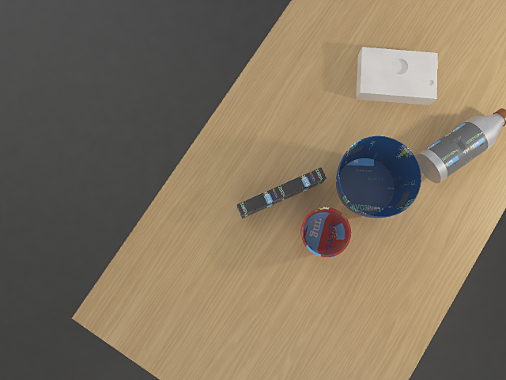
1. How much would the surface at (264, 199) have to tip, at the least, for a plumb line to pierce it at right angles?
1 degree
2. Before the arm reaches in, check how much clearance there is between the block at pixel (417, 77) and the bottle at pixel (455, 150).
63 mm
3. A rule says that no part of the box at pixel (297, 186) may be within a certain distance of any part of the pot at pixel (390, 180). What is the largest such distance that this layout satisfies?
17 mm
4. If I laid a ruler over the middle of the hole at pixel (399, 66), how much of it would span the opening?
32 mm
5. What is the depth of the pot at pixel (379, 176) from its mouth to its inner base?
98 mm
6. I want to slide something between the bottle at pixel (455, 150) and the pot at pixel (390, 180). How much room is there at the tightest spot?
43 mm
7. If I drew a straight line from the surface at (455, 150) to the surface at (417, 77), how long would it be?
158 mm
